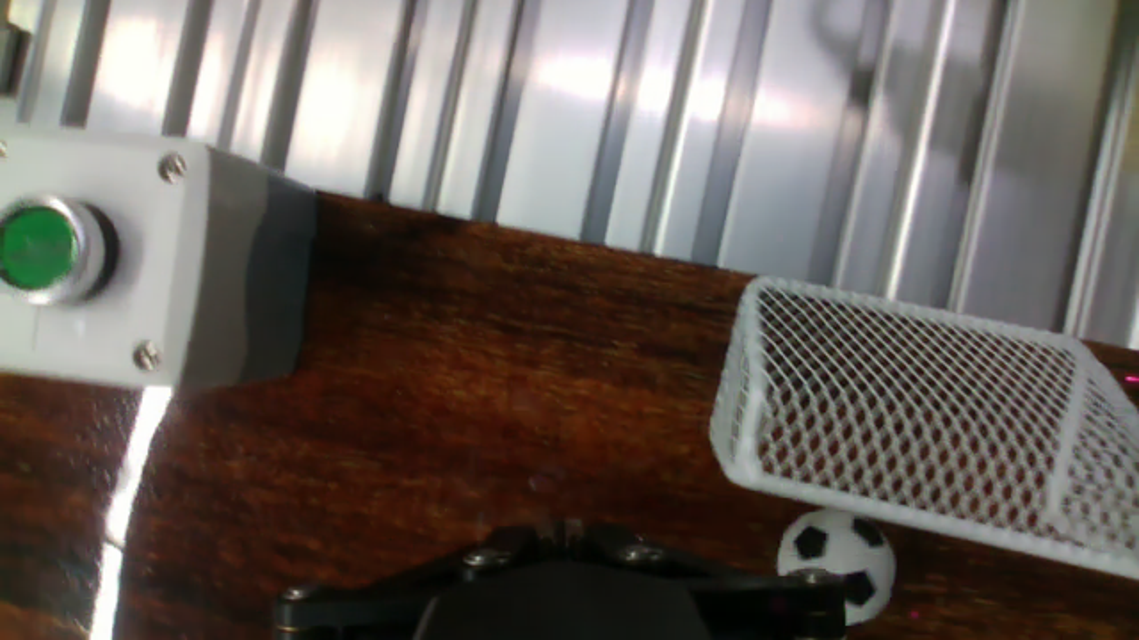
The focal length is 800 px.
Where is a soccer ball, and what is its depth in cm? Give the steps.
Position in the image: (837, 543)
Opposite edges: (793, 525), (889, 595)
Apparent span = sqrt((889 - 793)**2 + (595 - 525)**2) = 119 px
True span ~ 3.8 cm
Distance from the camera = focal length * true span / apparent span = 800 * 3.8 / 119 = 25.5 cm
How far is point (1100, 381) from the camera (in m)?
0.254
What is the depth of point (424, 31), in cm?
29.2
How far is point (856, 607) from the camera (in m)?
0.266
